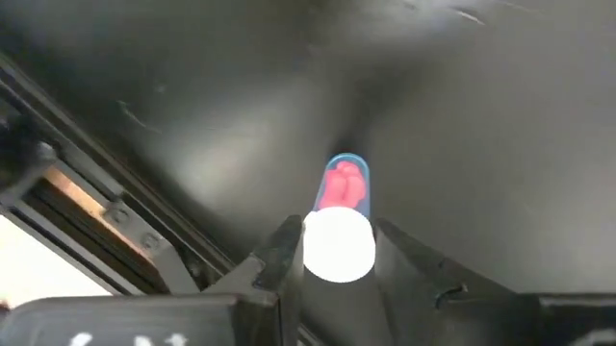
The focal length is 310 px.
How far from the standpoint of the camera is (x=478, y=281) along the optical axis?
2.47 inches

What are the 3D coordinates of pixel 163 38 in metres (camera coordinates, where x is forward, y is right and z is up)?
(0.147, -0.070, 0.065)

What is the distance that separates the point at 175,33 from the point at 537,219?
8.71 inches

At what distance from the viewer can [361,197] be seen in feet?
0.401

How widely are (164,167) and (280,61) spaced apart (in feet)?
0.300

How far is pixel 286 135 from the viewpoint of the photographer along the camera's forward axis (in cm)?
16.6

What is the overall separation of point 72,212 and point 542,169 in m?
0.270

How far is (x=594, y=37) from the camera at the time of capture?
0.136m

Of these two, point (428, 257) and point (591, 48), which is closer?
point (428, 257)

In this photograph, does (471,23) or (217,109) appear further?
(217,109)

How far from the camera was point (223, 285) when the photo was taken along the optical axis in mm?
61

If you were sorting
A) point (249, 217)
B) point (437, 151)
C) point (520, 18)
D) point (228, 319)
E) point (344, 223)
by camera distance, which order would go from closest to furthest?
point (228, 319) → point (344, 223) → point (520, 18) → point (437, 151) → point (249, 217)

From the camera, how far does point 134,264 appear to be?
7.85 inches

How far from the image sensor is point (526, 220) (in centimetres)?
18.3

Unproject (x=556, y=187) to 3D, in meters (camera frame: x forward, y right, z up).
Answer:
(0.172, 0.137, -0.007)

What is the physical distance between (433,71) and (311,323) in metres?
0.193

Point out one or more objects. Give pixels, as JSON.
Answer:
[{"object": "small clear bottle", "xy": [339, 196]}]

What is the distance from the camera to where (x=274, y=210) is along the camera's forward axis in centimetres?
19.0
